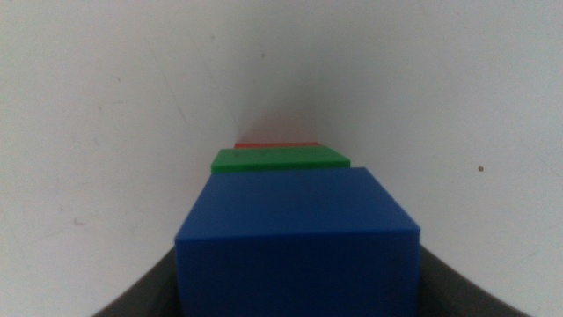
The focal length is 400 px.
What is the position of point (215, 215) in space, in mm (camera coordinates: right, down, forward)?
(-17, 14, 102)

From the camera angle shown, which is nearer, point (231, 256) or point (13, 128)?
point (231, 256)

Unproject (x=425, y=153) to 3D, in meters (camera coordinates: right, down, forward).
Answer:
(0.088, -0.003, 0.244)

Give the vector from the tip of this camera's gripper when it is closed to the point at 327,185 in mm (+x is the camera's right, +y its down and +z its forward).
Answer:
(11, -23, 6)

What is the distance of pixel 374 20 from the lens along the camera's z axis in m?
0.23

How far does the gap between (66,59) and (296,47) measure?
0.13 metres

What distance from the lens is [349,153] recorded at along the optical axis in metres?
0.24

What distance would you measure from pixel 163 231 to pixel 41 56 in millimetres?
118

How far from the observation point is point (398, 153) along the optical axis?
24.3 cm

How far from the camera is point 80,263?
0.24 meters

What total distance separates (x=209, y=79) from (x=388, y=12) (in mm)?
110

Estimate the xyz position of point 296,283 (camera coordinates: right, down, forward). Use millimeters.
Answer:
(4, 28, 89)

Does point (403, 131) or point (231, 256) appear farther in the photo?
point (403, 131)

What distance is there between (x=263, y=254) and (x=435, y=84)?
190 millimetres

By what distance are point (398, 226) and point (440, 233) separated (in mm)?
178

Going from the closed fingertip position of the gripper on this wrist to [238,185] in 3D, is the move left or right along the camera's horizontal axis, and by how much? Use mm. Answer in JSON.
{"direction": "left", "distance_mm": 18}

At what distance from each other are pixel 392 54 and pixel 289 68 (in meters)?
0.06

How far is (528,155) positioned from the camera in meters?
0.25

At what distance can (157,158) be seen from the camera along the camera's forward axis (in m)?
0.23

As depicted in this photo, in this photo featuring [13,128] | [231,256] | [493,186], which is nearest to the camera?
[231,256]

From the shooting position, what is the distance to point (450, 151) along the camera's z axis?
0.803 ft

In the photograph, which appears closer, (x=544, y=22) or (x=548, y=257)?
(x=544, y=22)

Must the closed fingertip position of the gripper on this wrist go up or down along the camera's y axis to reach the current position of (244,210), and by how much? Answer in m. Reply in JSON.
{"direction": "up", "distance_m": 0.017}

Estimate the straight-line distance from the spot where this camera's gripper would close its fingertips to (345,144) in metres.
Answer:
0.13

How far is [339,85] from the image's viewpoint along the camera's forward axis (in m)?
0.23

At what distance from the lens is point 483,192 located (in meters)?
0.25

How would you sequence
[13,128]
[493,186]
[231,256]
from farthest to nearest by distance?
[493,186] > [13,128] > [231,256]
